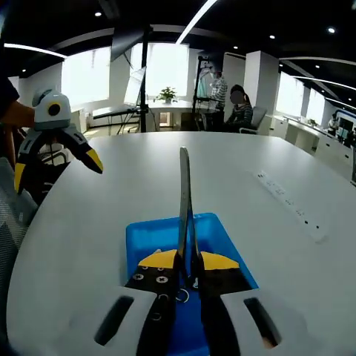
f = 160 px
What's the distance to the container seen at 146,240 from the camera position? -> around 199 millimeters
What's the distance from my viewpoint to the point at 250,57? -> around 3041 millimeters
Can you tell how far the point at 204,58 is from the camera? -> around 1515 millimeters
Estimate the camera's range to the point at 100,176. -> around 388 millimeters
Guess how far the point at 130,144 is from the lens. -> around 603 millimeters
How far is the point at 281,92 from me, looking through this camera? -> around 3643 millimeters
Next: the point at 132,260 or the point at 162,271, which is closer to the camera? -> the point at 162,271
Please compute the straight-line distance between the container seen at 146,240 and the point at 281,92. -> around 5550 millimeters
